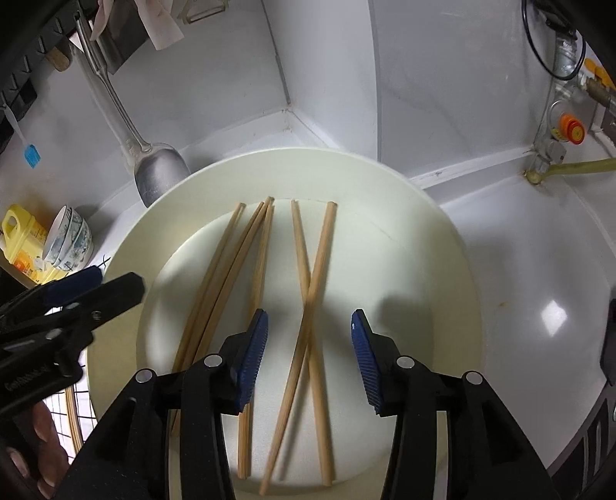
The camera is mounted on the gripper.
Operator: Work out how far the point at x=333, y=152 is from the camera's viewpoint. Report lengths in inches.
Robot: 6.8
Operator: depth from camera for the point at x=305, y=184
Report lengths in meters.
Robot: 0.210
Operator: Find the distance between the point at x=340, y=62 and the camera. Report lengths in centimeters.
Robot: 13.9
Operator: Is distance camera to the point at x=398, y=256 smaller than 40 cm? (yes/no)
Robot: yes
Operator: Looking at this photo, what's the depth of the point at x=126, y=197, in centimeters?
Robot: 33.6
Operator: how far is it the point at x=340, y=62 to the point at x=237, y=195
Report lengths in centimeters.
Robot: 15.9
